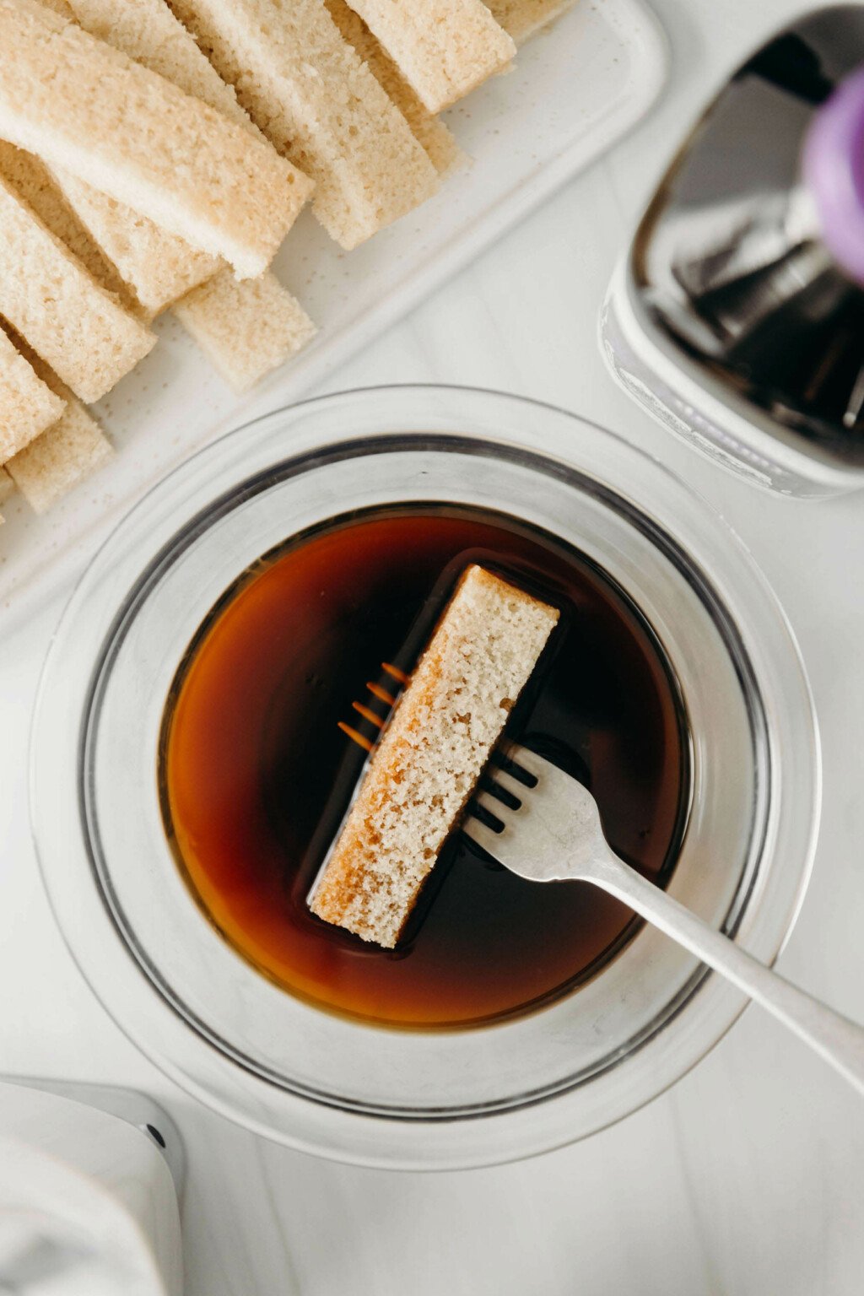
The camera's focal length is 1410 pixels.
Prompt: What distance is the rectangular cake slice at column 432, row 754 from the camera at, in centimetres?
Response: approximately 31.3 cm

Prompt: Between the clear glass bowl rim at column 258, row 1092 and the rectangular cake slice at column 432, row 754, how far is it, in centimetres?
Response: approximately 8.6 cm

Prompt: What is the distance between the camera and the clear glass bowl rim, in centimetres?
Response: approximately 31.8 cm

